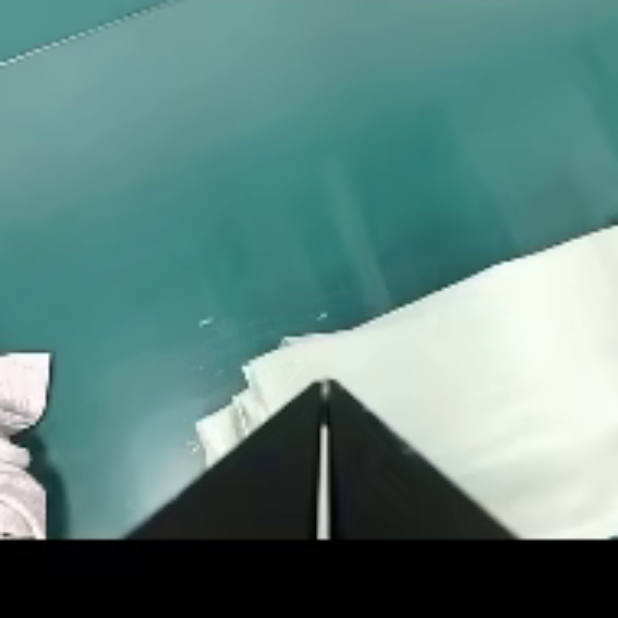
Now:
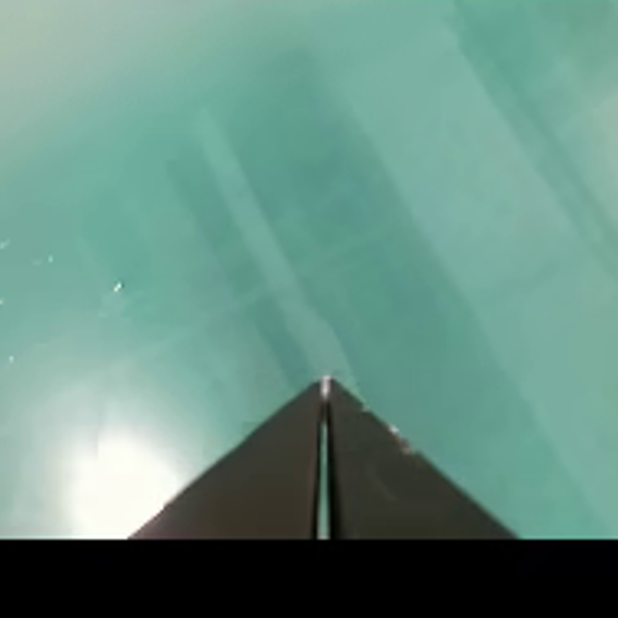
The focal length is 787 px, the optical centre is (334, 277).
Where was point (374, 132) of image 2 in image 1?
[586, 194]
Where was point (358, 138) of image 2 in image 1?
[569, 199]
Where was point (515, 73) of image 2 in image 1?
out of view
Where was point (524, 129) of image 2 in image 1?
out of view
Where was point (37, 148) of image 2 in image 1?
[261, 181]
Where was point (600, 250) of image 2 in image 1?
out of view
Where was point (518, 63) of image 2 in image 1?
out of view
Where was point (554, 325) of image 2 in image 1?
out of view
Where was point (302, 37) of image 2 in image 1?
[519, 97]
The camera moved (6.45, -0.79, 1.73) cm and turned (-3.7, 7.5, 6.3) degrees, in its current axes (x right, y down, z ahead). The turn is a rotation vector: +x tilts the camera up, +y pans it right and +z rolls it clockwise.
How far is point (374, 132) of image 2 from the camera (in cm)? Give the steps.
In image 1: (586, 194)
Lens distortion: small
Corrected for the turn = (586, 194) rotated by (3.7, -7.5, -6.3) degrees = (465, 125)
Disparity in x = 465 - 374 = 91 px
Pixels from centre = 465 - 334 = 131 px
Depth = (focal length · move right - pixels from centre · move ahead) / disparity = (787 · 6.45 - 131 · 1.73) / 91 = (5076.15 - 226.63) / 91 = 4849.52 / 91 = 53.3 cm
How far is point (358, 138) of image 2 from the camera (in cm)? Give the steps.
In image 1: (569, 199)
Lens distortion: small
Corrected for the turn = (569, 199) rotated by (3.7, -7.5, -6.3) degrees = (450, 131)
Disparity in x = 450 - 358 = 92 px
Pixels from centre = 450 - 334 = 116 px
Depth = (focal length · move right - pixels from centre · move ahead) / disparity = (787 · 6.45 - 116 · 1.73) / 92 = (5076.15 - 200.68) / 92 = 4875.47 / 92 = 53.0 cm
